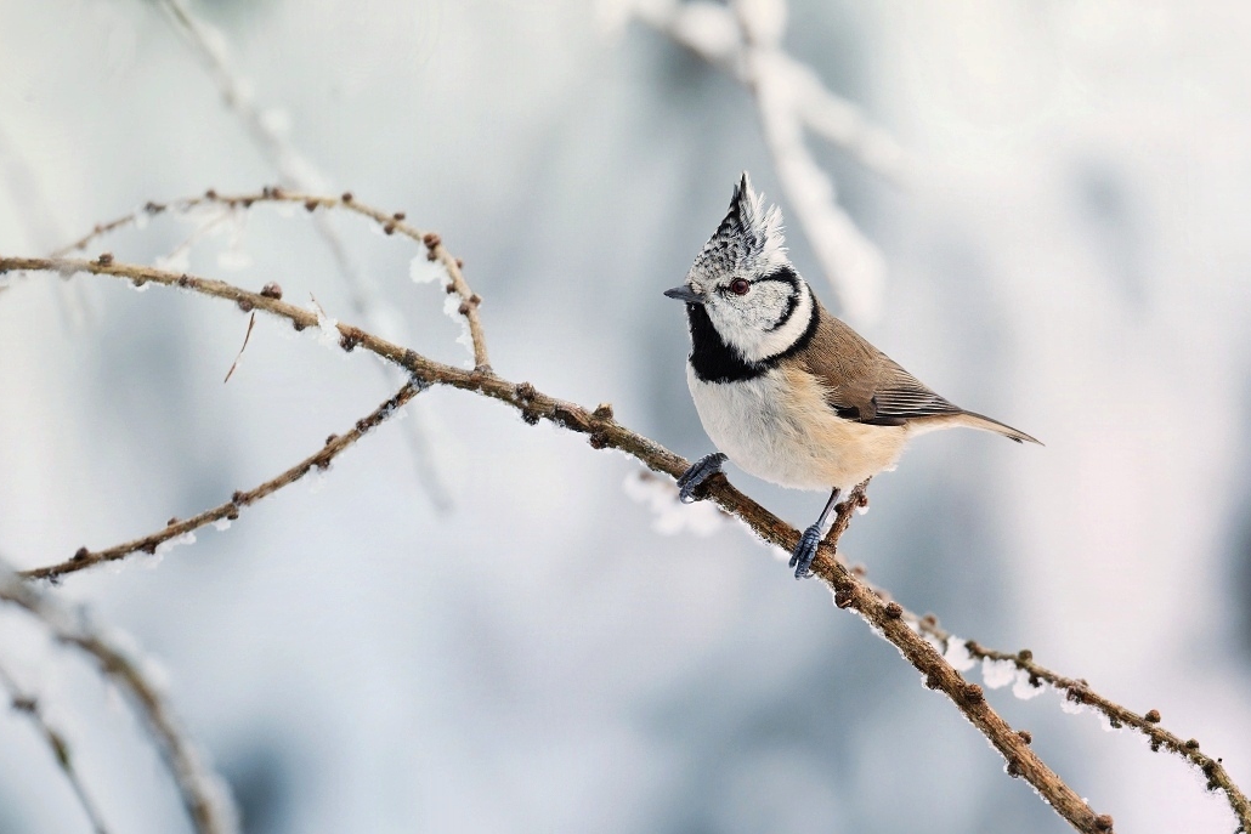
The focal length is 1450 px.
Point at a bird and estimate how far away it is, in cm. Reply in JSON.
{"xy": [792, 373], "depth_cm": 35.6}
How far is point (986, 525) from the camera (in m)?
0.51
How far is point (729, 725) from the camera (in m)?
0.49
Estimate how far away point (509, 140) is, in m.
0.51
